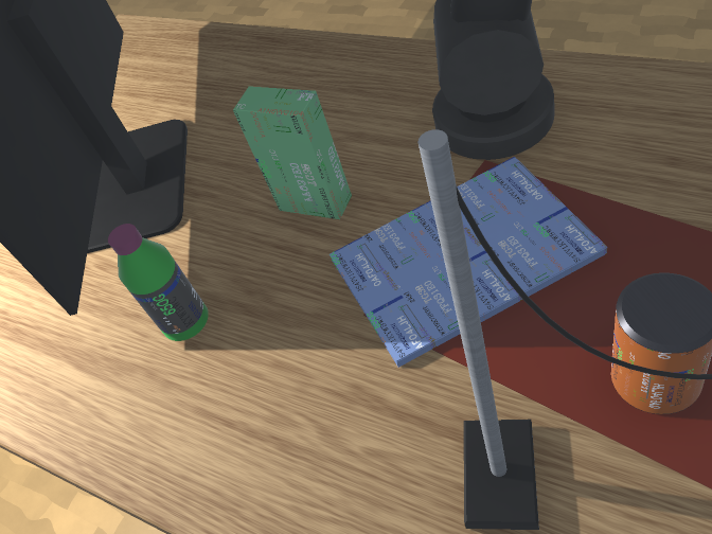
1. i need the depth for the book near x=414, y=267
76.9 cm
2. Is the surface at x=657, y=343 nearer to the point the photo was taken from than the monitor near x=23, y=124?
Yep
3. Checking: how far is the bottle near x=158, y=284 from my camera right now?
72.5 cm
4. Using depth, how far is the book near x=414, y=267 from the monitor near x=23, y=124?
43.4 cm
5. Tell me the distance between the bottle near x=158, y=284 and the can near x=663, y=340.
46.6 cm
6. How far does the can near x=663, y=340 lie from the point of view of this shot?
54.7 cm
